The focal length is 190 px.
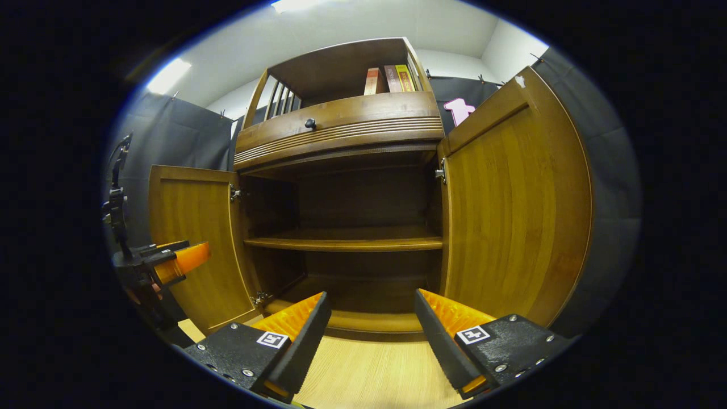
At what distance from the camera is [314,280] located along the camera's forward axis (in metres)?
0.82

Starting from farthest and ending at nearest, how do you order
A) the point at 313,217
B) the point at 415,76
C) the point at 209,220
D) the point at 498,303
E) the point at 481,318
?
1. the point at 313,217
2. the point at 415,76
3. the point at 209,220
4. the point at 498,303
5. the point at 481,318

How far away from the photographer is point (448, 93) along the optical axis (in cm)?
78.9

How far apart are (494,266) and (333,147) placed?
385 millimetres

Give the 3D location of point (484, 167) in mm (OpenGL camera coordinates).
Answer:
(150, 58, -187)

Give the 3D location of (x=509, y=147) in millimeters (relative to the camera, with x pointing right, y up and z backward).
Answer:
(143, 69, -128)

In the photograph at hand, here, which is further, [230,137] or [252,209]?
[230,137]

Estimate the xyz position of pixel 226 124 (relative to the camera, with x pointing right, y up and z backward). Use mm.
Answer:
(-1105, 763, -967)

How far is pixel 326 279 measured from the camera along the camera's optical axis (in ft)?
2.76

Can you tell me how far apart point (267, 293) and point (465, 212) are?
0.70 meters

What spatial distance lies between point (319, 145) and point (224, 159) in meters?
1.16

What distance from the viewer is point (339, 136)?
0.38 m

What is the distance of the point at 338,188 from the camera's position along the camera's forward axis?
83.0cm

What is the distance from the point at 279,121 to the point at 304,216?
1.803ft

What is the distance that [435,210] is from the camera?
489 millimetres

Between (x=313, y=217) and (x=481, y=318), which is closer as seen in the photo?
(x=481, y=318)

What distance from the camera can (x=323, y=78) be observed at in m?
0.65

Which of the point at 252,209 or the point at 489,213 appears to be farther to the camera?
the point at 252,209

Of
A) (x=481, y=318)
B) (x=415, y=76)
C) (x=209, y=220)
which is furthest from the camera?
(x=415, y=76)

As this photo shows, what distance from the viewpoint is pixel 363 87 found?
29.61 inches

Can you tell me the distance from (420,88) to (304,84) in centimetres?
59.9

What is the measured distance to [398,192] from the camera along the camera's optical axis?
0.78m

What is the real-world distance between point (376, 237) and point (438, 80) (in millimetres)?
1140
